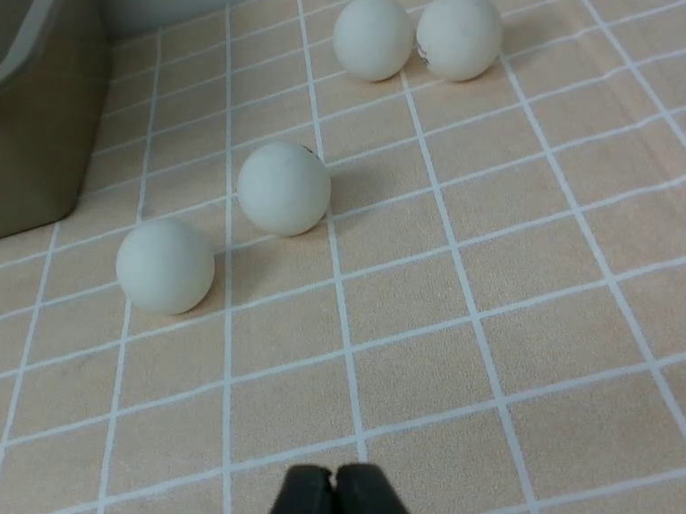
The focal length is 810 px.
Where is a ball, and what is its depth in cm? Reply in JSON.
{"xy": [165, 258], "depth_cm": 31.8}
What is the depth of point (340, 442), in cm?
27.3
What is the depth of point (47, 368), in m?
0.349
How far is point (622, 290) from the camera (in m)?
0.278
